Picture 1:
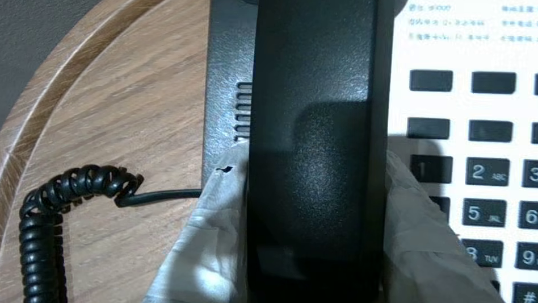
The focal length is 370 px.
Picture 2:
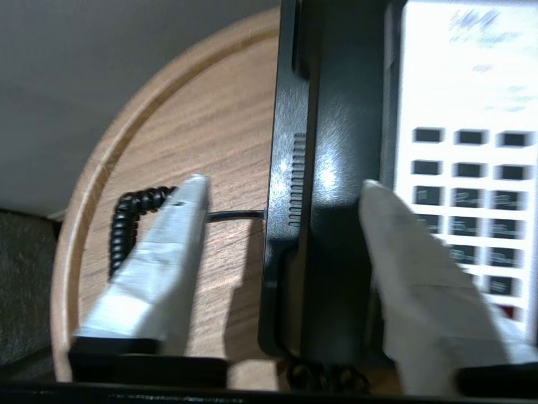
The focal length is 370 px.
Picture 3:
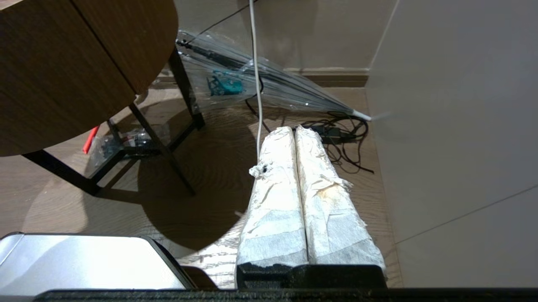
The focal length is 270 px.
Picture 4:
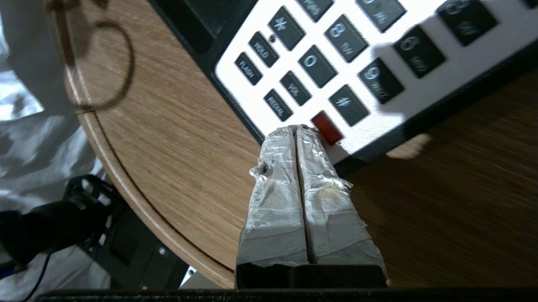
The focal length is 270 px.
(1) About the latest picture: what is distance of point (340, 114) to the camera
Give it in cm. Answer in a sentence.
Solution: Relative to the camera, point (340, 114) sits at a depth of 11.5 centimetres.
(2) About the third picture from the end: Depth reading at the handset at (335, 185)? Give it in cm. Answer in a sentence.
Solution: In camera coordinates, the handset at (335, 185) has a depth of 17.5 centimetres.
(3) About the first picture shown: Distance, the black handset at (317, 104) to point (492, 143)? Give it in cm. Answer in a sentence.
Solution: Measured in 3D, the distance from the black handset at (317, 104) to point (492, 143) is 8.2 centimetres.
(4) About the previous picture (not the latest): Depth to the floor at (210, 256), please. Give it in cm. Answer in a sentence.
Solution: The floor at (210, 256) lies at roughly 67.3 centimetres from the camera.
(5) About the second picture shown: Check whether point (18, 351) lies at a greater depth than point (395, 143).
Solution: yes
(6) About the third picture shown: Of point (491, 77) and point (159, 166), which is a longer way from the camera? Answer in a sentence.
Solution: In terms of distance to the camera, between point (491, 77) and point (159, 166) the larger belongs to point (159, 166).
